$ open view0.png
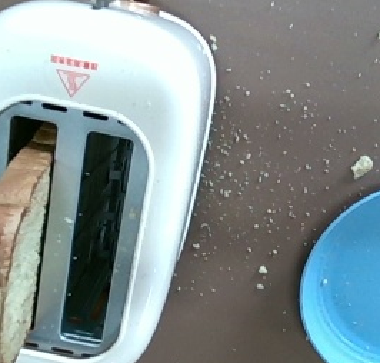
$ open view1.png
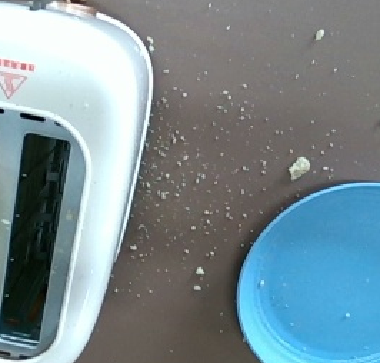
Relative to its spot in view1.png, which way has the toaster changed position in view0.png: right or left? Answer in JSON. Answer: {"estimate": "right"}
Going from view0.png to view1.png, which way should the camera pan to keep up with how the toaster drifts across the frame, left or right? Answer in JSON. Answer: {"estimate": "left"}
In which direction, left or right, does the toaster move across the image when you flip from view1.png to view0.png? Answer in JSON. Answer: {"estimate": "right"}
